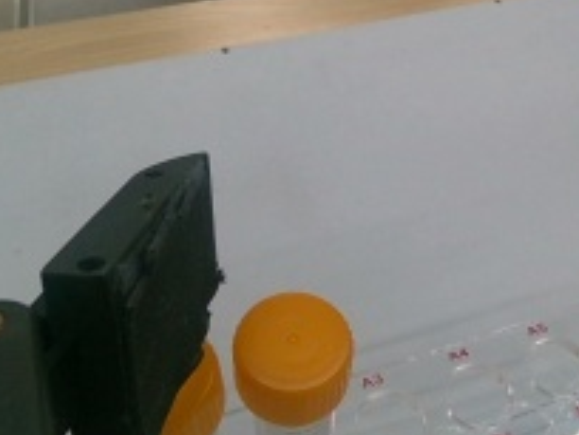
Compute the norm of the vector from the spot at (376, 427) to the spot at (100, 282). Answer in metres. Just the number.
0.102
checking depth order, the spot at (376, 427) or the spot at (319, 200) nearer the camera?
spot at (376, 427)
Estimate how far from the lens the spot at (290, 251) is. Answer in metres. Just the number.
0.278
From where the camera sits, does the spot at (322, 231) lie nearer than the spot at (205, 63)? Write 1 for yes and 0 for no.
1
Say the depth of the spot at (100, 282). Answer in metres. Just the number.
0.067
